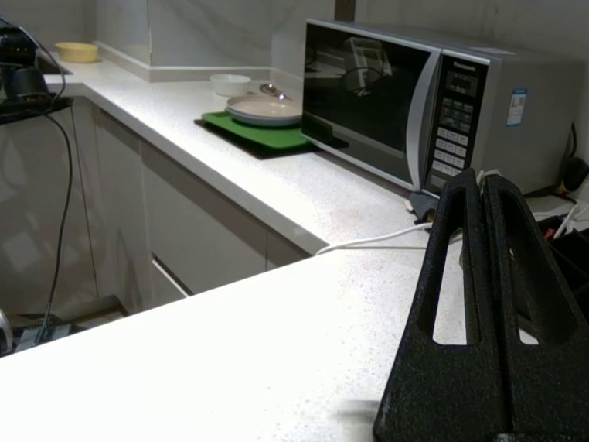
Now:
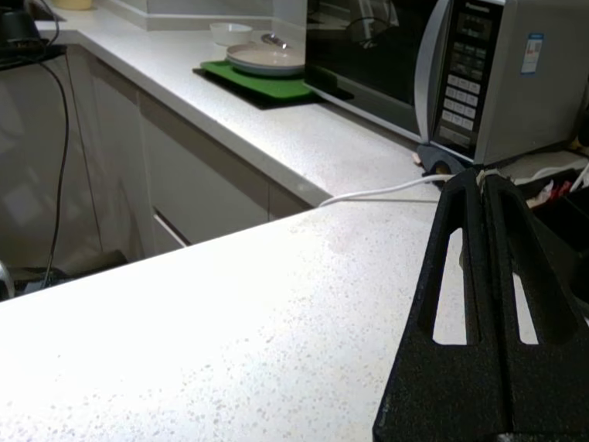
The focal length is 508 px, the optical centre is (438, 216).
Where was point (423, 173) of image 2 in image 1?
[416, 220]
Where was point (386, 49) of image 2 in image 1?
[379, 97]
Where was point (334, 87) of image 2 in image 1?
[329, 136]
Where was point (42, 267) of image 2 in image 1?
[39, 313]
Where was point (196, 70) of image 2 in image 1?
[197, 121]
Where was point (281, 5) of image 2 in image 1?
[279, 55]
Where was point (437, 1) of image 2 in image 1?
[427, 60]
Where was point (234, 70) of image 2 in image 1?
[233, 121]
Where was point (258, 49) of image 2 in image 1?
[257, 101]
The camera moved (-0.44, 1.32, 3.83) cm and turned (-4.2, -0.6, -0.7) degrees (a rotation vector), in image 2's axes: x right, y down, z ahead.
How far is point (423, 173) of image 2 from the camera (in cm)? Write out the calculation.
Match in image 1: (416, 220)
Lens distortion: small
With the camera's turn undone = (416, 220) rotated by (4.2, 0.6, 0.7) degrees = (421, 182)
Disparity in y = 182 − 173 = 9 px, too small to triangulate
Estimated depth ≈ 84.9 cm
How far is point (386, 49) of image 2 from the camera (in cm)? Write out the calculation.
Match in image 1: (379, 97)
Lens distortion: small
With the camera's turn undone = (379, 97) rotated by (4.2, 0.6, 0.7) degrees = (385, 56)
Disparity in y = 56 − 49 = 7 px, too small to triangulate
Estimated depth ≈ 89.3 cm
